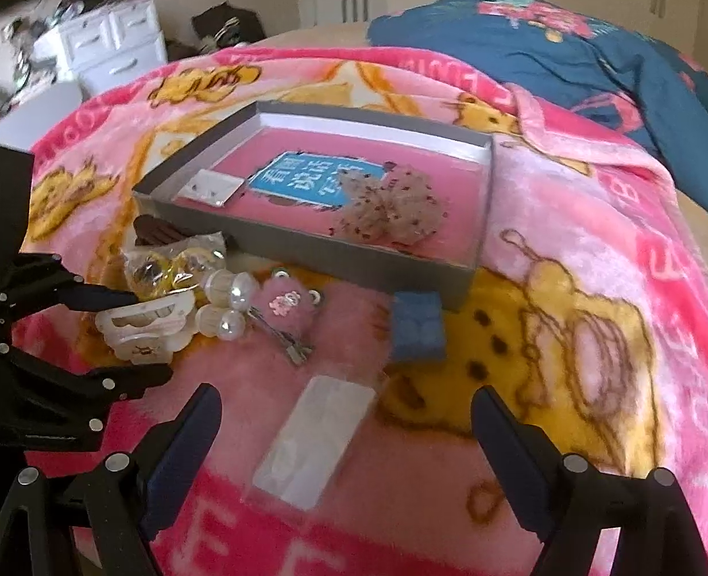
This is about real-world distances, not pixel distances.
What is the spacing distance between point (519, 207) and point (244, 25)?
2285mm

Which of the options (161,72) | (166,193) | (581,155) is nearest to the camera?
(166,193)

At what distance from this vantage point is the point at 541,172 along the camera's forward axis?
0.332m

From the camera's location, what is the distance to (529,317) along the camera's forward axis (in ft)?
0.735

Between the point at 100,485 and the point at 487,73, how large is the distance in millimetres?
631

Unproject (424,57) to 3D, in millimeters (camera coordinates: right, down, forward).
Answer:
(121, -390, 497)

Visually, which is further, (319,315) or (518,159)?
(518,159)

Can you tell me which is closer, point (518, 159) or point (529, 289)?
point (529, 289)

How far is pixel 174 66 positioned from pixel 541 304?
807 mm

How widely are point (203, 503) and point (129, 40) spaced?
1.744m

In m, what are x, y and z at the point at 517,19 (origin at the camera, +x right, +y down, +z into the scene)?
(0.281, -0.458, 0.422)

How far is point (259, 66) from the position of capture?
0.590 meters

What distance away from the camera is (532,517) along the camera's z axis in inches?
2.55

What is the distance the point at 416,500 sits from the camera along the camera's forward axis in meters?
0.148

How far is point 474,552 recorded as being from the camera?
128 mm

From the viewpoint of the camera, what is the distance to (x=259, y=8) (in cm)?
212.7

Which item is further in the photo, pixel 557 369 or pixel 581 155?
pixel 581 155

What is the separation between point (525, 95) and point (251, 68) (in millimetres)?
510

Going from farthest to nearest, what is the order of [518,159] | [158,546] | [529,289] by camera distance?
1. [518,159]
2. [529,289]
3. [158,546]

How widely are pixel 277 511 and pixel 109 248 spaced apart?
0.272 metres

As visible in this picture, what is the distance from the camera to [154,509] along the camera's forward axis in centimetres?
6.1

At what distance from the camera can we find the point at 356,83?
0.537 meters

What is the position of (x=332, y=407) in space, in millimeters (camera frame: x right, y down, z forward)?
(-11, 59, 167)
